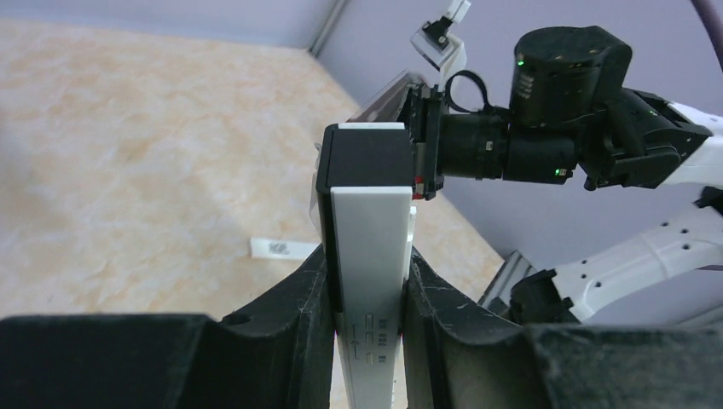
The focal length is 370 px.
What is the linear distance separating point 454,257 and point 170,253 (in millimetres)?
484

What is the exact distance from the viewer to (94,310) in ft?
1.060

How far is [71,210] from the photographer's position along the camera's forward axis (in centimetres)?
36.6

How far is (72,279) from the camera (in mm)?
329

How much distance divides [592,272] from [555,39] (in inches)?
13.58

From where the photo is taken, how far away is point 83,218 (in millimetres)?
369

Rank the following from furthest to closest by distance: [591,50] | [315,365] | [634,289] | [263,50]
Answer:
[263,50] → [634,289] → [591,50] → [315,365]

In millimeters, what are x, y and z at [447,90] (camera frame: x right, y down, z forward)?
(70, -100, 322)

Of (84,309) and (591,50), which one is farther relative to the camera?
(84,309)

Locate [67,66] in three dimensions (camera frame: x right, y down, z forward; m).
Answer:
(-0.397, -0.184, 0.482)

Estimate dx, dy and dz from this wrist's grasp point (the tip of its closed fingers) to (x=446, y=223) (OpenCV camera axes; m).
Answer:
(0.163, 0.020, 0.611)

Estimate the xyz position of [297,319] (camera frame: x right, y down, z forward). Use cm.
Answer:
(-1.4, 2.3, 7.4)

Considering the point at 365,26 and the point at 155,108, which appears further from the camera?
the point at 365,26

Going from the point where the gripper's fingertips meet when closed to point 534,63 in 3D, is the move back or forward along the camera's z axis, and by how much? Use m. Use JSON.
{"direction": "forward", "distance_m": 0.097}

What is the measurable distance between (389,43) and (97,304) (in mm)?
788

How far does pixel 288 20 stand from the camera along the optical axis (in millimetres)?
860

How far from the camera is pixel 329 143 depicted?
0.314ft

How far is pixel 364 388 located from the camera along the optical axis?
0.480 ft

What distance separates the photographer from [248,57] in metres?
0.753

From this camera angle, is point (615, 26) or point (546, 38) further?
point (615, 26)

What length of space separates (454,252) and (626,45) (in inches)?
19.93

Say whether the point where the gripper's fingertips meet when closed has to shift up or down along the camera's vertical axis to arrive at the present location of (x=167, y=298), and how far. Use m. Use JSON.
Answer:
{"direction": "down", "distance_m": 0.074}

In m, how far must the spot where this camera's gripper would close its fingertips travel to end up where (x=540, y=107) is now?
0.194

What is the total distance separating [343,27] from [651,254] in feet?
2.689

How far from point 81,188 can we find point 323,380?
42.4 cm

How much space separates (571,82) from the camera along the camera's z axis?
24.7 centimetres

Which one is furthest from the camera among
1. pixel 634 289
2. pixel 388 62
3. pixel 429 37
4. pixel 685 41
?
pixel 388 62
